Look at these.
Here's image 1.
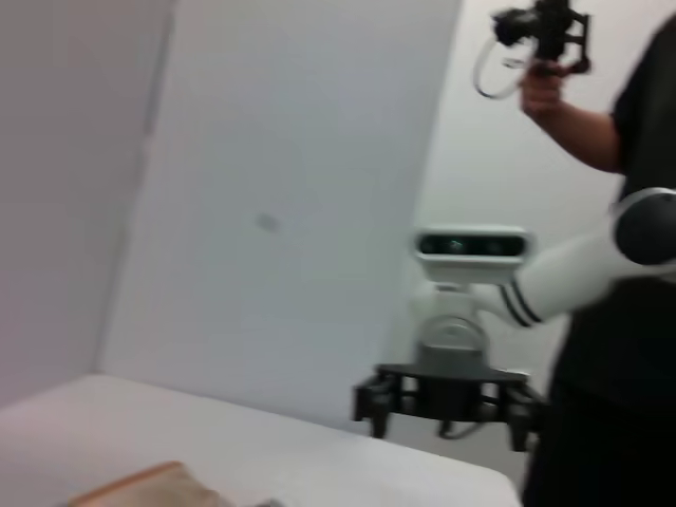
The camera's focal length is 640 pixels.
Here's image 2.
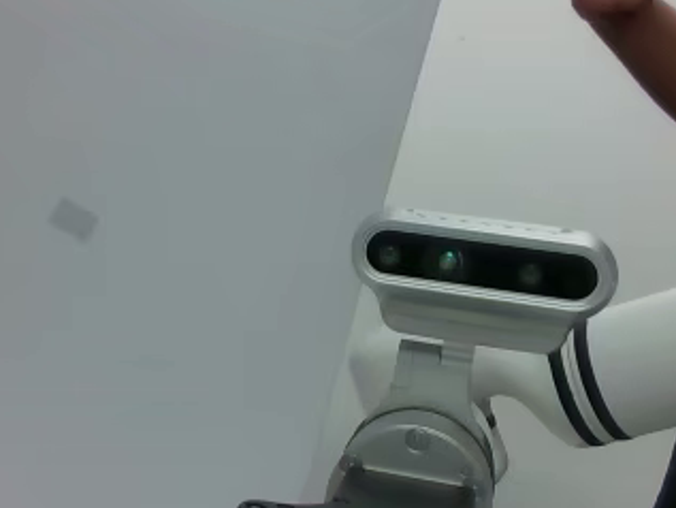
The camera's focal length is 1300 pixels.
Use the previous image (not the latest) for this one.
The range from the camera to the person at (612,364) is thirty-four inches.
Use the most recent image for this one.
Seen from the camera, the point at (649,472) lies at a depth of seventy-one inches.
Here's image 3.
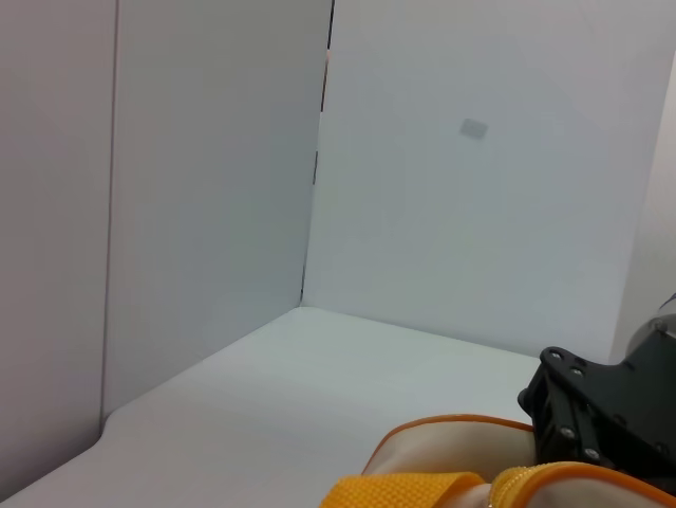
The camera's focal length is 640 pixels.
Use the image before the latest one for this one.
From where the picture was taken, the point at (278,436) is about thirty-four inches away.
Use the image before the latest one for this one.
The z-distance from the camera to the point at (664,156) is seventy-one inches.
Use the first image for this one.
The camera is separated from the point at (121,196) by thirty-five inches.
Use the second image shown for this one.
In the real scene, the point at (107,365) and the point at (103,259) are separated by three inches, point to point.
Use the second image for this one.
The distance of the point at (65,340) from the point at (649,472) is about forty-five inches.
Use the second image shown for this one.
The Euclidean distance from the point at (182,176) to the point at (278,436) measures seven inches.
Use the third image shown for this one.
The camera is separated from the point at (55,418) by eighteen inches.
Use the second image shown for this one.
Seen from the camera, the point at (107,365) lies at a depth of thirty-four inches.
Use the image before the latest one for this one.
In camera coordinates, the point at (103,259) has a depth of thirty-four inches.
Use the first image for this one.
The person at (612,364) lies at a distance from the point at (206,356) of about twenty-two inches.
